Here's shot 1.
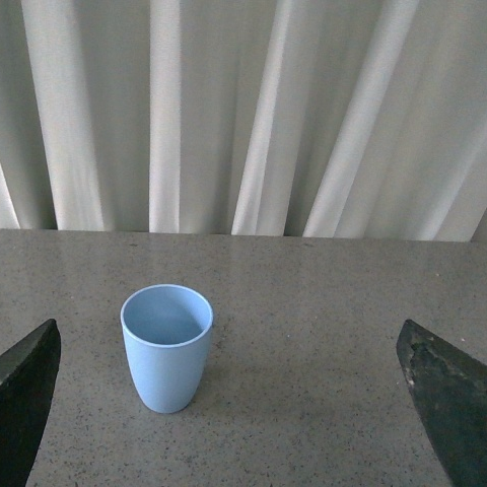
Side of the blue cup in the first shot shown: left.
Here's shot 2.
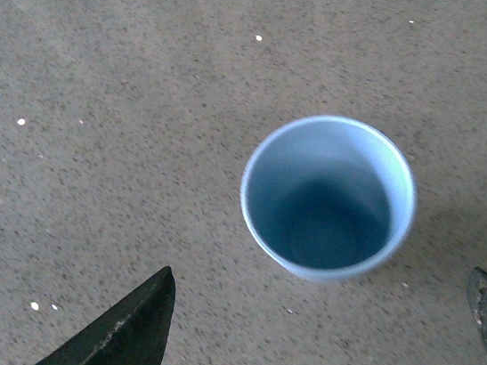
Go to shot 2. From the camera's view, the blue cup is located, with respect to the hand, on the right.
